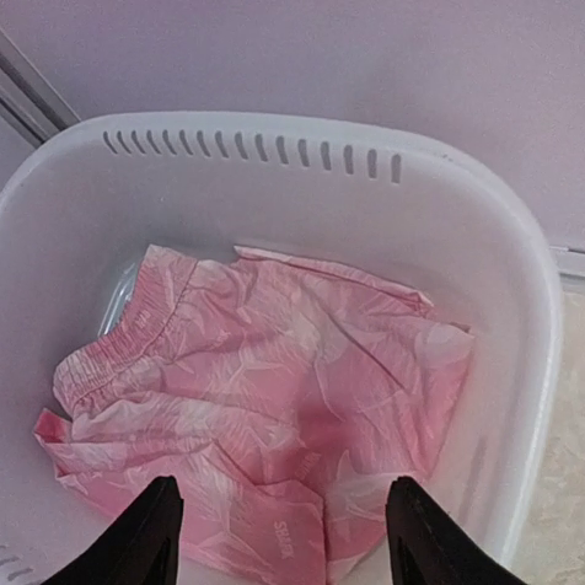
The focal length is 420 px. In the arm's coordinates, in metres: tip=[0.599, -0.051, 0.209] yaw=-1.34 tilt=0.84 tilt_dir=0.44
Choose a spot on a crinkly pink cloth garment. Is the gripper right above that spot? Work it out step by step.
Crinkly pink cloth garment: at (275, 381)
Spot straight below the gripper: (343, 464)
Gap right in the picture ≈ -0.045 m
Gap up in the picture ≈ 0.057 m
Picture right, in the arm's axes = (cos(yaw), sin(yaw)) = (cos(-1.34), sin(-1.34)) = (0.229, -0.973)
Picture up, in the arm's axes = (-sin(yaw), cos(yaw)) = (0.973, 0.229)
Move = gap right × picture right + gap up × picture up = -0.045 × (0.229, -0.973) + 0.057 × (0.973, 0.229) = (0.045, 0.057) m
New position = tip + move = (0.599, -0.051) + (0.045, 0.057) = (0.644, 0.006) m
Length of the move = √(0.045² + 0.057²) = 0.073 m
Lined up (within 0.02 m)? 0.073 ≥ 0.02, so no
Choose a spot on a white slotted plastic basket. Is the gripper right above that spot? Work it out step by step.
White slotted plastic basket: at (387, 203)
Spot straight below the gripper: (343, 464)
Gap right in the picture ≈ 0.036 m
Gap up in the picture ≈ 0.129 m
Picture right, in the arm's axes = (cos(yaw), sin(yaw)) = (cos(-1.34), sin(-1.34)) = (0.229, -0.973)
Picture up, in the arm's axes = (-sin(yaw), cos(yaw)) = (0.973, 0.229)
Move = gap right × picture right + gap up × picture up = 0.036 × (0.229, -0.973) + 0.129 × (0.973, 0.229) = (0.134, -0.005) m
New position = tip + move = (0.599, -0.051) + (0.134, -0.005) = (0.733, -0.056) m
Length of the move = √(0.134² + (-0.005)²) = 0.134 m
Lined up (within 0.02 m)? 0.134 ≥ 0.02, so no
